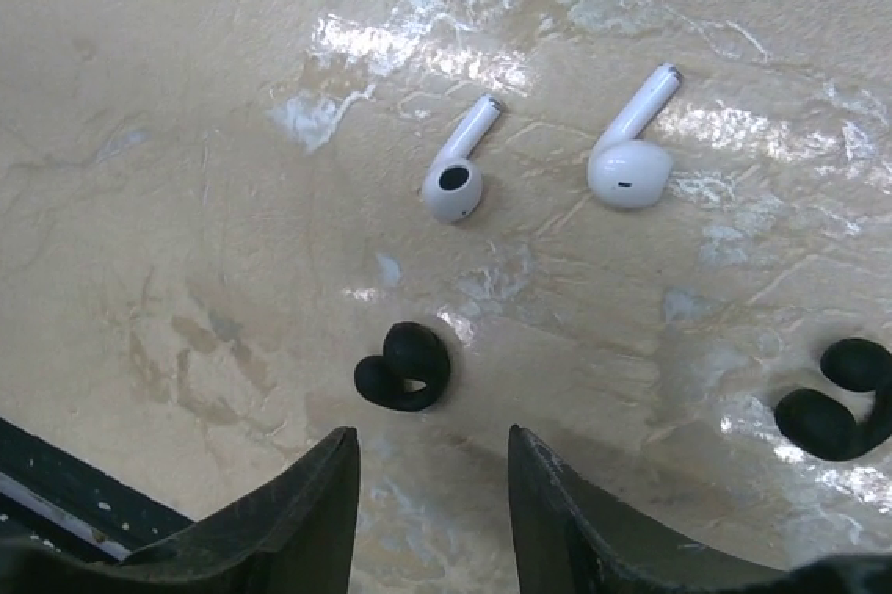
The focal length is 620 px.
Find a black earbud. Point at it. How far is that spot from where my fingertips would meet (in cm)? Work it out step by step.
Where the fingertips would meet: pixel (431, 441), depth ~ 14.9 cm
Black earbud: pixel (858, 365), depth ~ 12.8 cm
Ahead = object depth - fingertip depth = 12.8 - 14.9 = -2.1 cm
Right of the fingertips ~ 9.0 cm
Down from the fingertips ~ -1.8 cm
Distance = sqrt(ahead**2 + right**2 + down**2) = sqrt((-2.1)**2 + 9.0**2 + (-1.8)**2) = 9.4 cm
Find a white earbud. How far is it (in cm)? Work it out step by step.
Pixel: (629, 168)
Edges: (616, 207), (663, 65)
Span in the image = sqrt((663 - 616)**2 + (207 - 65)**2) = 150 px
Physical span ~ 3.2 cm
Depth = focal length * physical span / span in the image = 620 * 3.2 / 150 = 13.2 cm
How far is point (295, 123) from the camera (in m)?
0.173
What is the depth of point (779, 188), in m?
0.134
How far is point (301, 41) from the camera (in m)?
0.167
